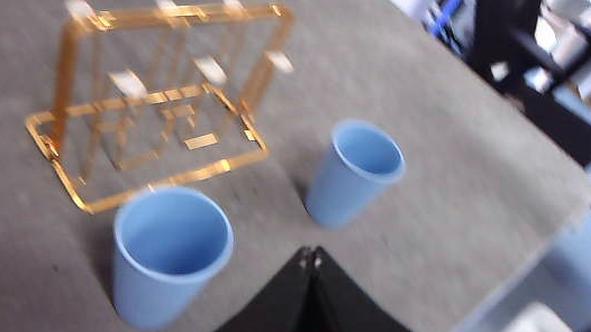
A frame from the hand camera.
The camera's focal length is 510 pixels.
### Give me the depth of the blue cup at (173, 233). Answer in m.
0.427

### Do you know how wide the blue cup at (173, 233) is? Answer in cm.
10.8

